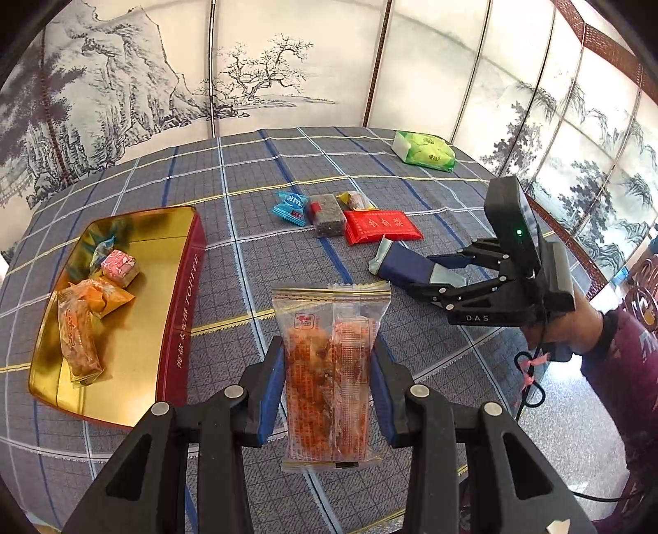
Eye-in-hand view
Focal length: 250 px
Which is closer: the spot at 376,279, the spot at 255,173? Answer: spot at 376,279
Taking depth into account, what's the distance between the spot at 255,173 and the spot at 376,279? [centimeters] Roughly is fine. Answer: 28
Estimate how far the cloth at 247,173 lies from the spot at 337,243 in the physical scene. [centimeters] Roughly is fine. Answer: 22
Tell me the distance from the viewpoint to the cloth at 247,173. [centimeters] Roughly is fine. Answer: 40
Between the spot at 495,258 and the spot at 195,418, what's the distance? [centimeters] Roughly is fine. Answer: 32
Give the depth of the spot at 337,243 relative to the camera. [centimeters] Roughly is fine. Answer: 31
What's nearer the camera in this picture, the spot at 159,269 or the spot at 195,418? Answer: spot at 195,418
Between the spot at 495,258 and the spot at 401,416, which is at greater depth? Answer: spot at 495,258
